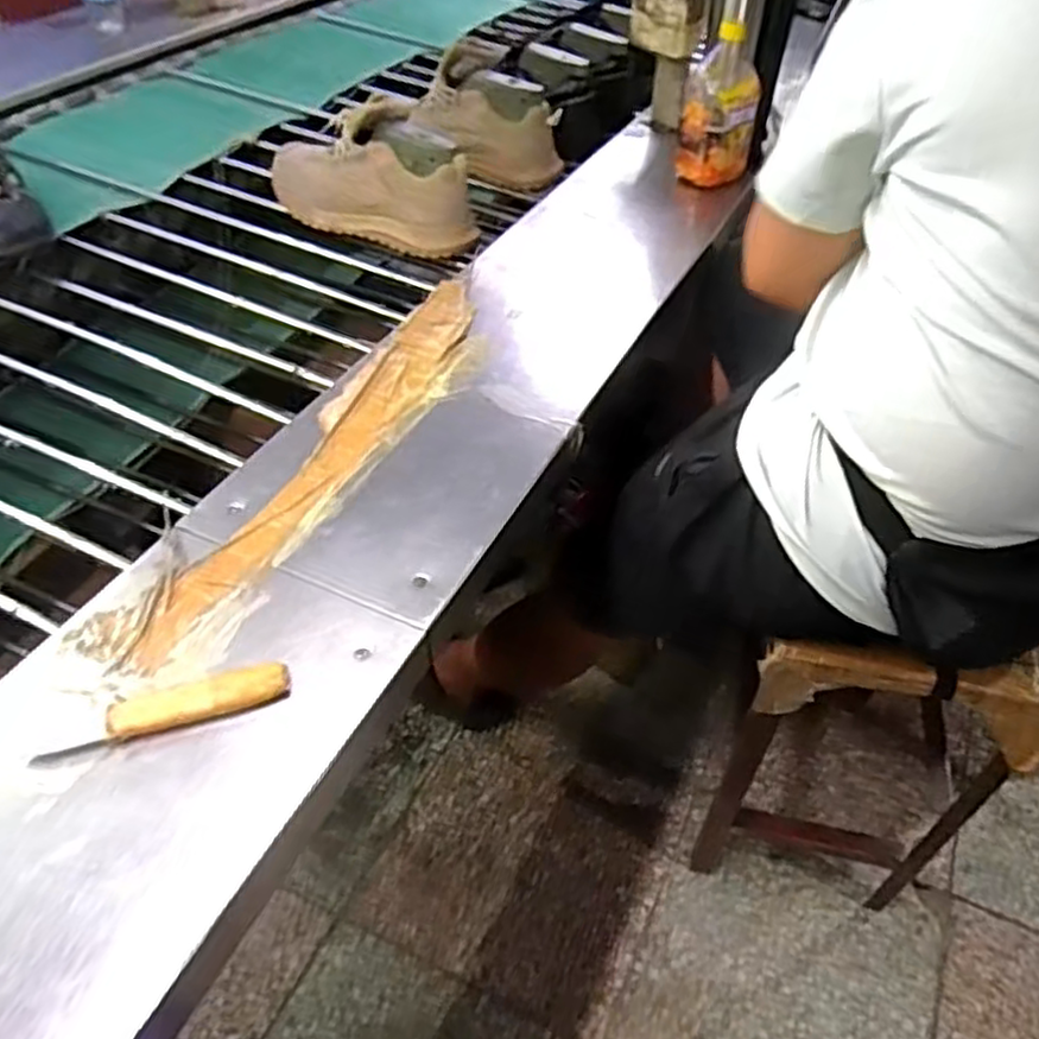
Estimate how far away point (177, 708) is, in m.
0.54
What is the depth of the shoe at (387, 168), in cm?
104.2
